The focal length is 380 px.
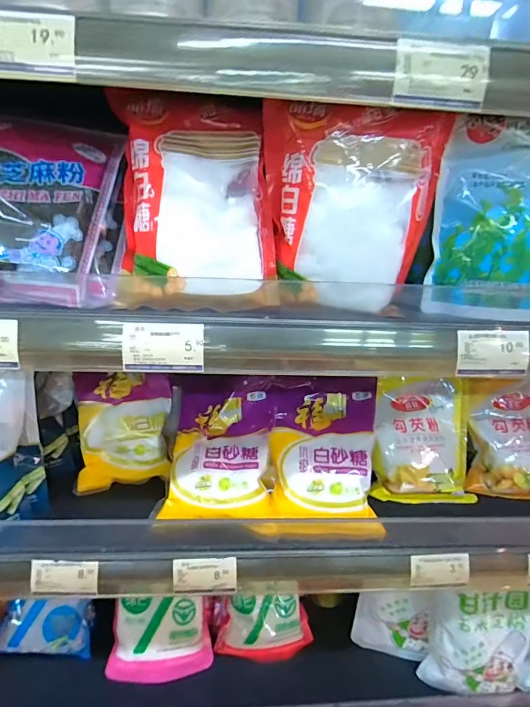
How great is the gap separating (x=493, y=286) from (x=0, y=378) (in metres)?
0.474

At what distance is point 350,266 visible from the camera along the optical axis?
0.331 m

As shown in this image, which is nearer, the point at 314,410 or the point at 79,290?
the point at 79,290

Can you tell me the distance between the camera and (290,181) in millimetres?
317

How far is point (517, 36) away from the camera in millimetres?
316

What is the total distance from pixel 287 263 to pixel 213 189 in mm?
86

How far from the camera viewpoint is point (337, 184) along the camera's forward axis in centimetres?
31.1

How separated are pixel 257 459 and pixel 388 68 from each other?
1.225 ft

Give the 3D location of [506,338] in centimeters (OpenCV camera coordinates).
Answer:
(21.3, -1.3, 33.6)

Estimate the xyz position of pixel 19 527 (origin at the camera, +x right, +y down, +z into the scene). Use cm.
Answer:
(-25.2, 17.9, 38.8)

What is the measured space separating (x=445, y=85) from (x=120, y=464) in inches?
20.17

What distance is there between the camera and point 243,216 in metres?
0.327

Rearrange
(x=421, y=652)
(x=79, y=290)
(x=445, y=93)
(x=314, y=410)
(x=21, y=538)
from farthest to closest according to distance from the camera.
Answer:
(x=421, y=652) > (x=314, y=410) > (x=21, y=538) > (x=79, y=290) > (x=445, y=93)

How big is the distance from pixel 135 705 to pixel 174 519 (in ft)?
1.279

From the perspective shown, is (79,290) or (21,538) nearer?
(79,290)

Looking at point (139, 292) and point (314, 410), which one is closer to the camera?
point (139, 292)

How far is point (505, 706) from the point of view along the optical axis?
1.674ft

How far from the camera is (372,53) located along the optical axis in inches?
10.67

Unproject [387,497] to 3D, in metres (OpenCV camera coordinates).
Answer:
(0.157, 0.185, 0.484)

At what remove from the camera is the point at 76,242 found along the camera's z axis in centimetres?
32.5

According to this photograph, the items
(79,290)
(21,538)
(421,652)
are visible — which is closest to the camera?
(79,290)

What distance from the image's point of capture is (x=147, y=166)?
12.04 inches

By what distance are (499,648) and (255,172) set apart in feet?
2.164
